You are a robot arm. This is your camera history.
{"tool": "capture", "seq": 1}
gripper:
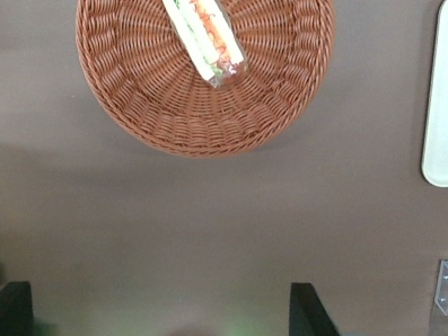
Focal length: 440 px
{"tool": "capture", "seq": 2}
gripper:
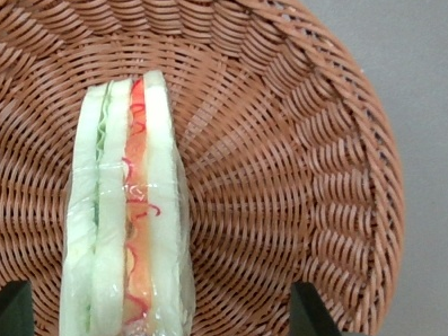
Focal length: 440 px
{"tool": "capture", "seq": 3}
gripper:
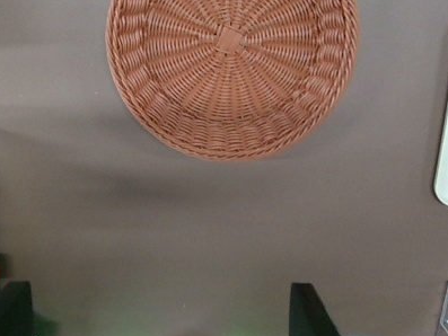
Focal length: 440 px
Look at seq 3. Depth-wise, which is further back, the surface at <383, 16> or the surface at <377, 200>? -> The surface at <377, 200>
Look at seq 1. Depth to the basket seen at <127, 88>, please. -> Approx. 544 mm
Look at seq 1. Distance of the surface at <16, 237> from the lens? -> Approx. 647 mm
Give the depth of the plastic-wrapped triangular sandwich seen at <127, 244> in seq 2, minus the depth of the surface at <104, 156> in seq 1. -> -420 mm
